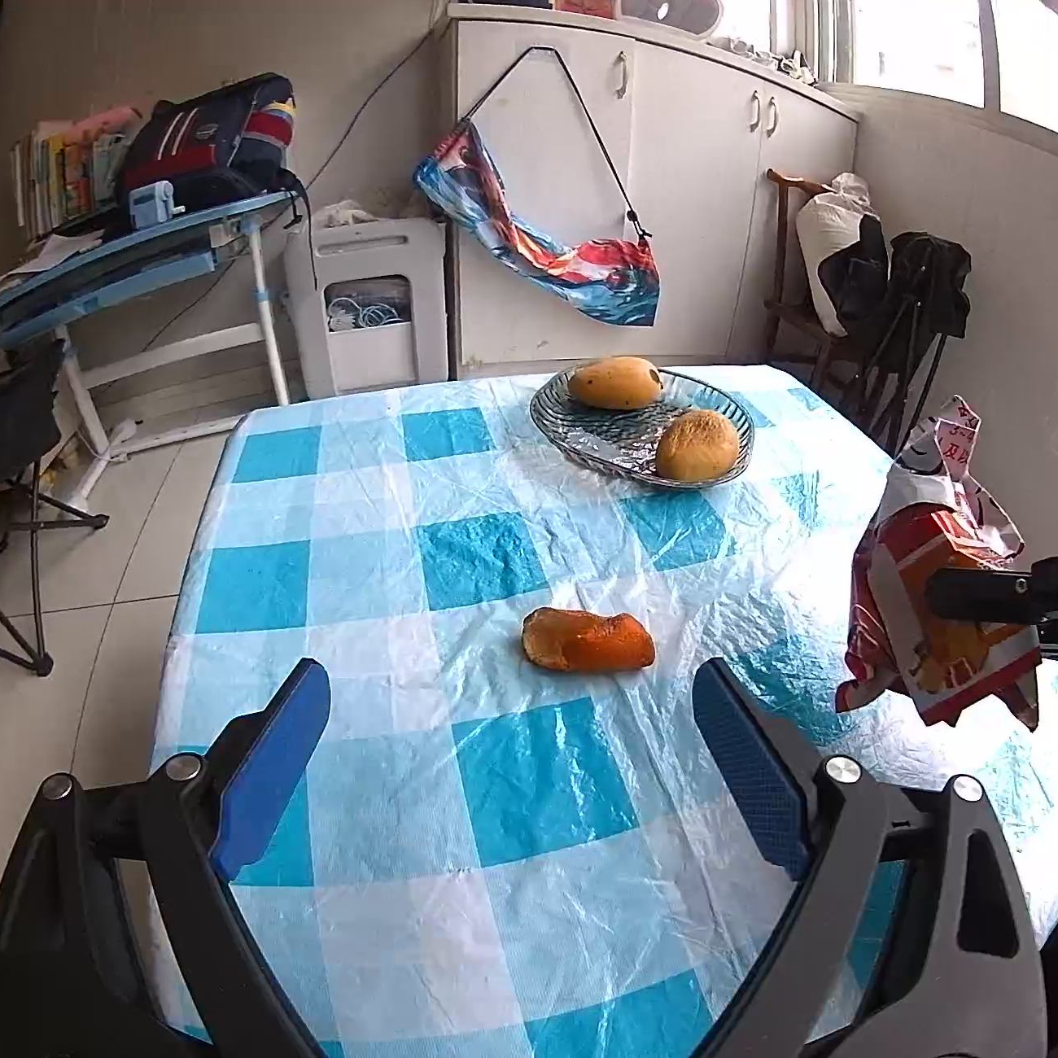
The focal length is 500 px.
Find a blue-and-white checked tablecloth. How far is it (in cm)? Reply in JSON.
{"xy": [429, 570], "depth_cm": 23.2}
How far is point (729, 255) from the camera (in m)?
1.12
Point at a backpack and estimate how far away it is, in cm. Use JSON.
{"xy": [210, 146], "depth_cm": 54.7}
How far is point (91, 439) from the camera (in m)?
1.00
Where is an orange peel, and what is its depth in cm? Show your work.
Pixel: (586, 640)
Opposite edges: (522, 636), (654, 648)
Size in pixels = sqrt((654 - 522)**2 + (648 - 636)**2) = 133 px
True size ~ 5.2 cm
Depth = focal length * true size / size in pixels = 500 * 5.2 / 133 = 19.5 cm
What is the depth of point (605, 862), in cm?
13.4
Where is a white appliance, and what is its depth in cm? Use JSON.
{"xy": [369, 301], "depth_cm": 103.7}
